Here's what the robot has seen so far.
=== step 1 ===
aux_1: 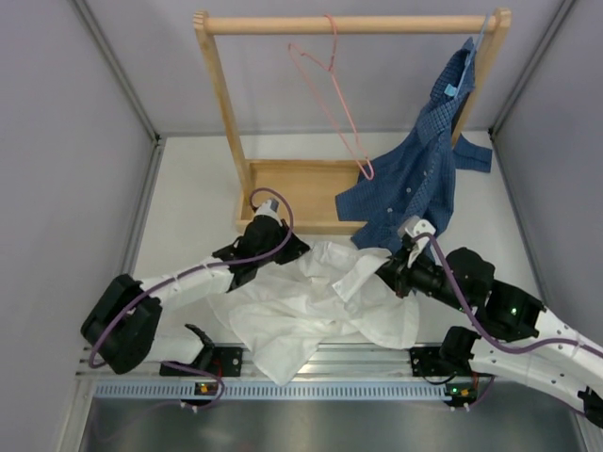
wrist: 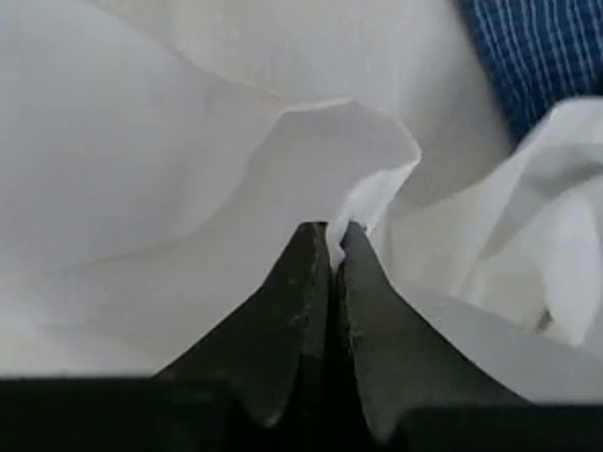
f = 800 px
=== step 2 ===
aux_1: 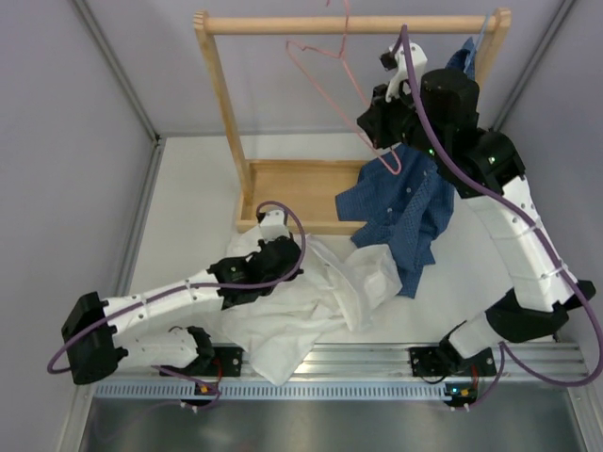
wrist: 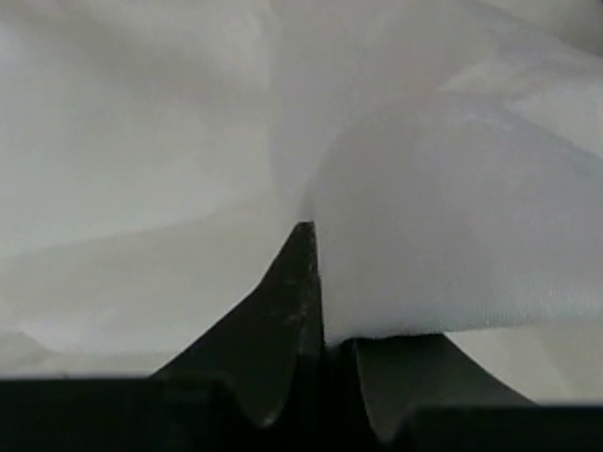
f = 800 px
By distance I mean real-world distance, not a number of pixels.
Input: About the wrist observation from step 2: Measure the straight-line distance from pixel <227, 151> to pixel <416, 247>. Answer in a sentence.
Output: Measured point to point, pixel <227, 151> and pixel <416, 247> are 0.15 m apart.
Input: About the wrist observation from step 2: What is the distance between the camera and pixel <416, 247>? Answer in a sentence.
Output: From where the picture was taken, pixel <416, 247> is about 0.11 m away.
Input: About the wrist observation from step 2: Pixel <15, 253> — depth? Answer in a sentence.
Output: The distance from the camera to pixel <15, 253> is 0.24 m.
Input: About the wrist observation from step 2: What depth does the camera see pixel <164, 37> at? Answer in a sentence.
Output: Pixel <164, 37> sits 0.23 m from the camera.
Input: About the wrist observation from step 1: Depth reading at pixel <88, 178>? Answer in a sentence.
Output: The camera's distance to pixel <88, 178> comes out to 0.20 m.
